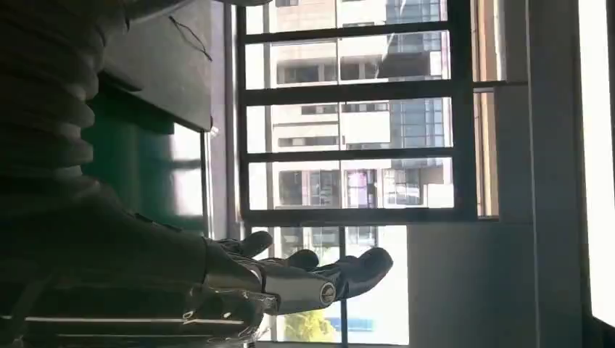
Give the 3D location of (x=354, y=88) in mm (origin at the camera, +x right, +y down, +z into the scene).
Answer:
(507, -965, 3426)

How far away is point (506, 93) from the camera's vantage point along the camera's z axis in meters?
2.982

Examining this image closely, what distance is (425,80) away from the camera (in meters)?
3.254

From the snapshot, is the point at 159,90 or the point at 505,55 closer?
the point at 159,90

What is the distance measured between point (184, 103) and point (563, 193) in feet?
10.688

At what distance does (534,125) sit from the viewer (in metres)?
2.817

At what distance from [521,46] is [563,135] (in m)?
0.907

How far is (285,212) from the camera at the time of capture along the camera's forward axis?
3561mm

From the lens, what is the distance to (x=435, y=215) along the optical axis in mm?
3172

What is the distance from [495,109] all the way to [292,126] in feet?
6.794

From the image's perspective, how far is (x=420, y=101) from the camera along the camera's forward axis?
10.729ft

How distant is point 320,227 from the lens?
347.3 cm

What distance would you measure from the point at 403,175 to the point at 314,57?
5.419 feet

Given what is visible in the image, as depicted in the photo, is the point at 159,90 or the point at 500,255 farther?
the point at 500,255

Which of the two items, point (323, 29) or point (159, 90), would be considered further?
point (323, 29)

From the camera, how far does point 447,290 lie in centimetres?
310.9

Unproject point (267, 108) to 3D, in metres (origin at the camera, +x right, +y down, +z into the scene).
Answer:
(-0.463, -0.789, 3.646)

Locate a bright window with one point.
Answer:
(348, 130)
